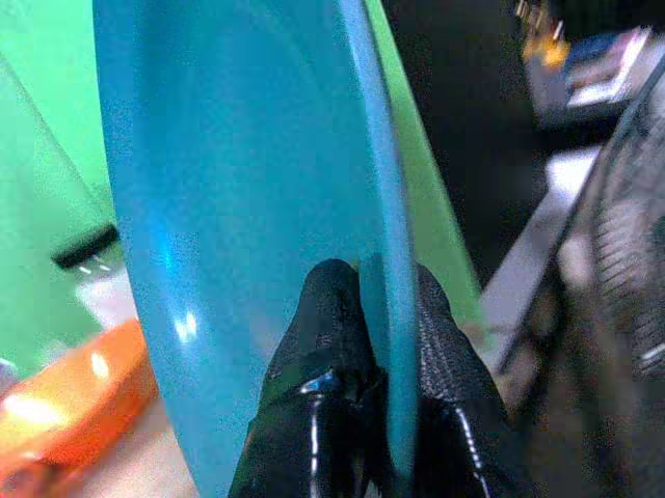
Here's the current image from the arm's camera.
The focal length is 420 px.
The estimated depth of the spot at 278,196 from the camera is 5in.
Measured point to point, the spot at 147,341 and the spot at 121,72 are 5in apart.
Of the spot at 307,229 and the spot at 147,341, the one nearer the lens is the spot at 307,229.
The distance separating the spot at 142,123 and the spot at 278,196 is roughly 4in.
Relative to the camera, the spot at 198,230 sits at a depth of 7in.
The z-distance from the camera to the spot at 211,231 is 7in.
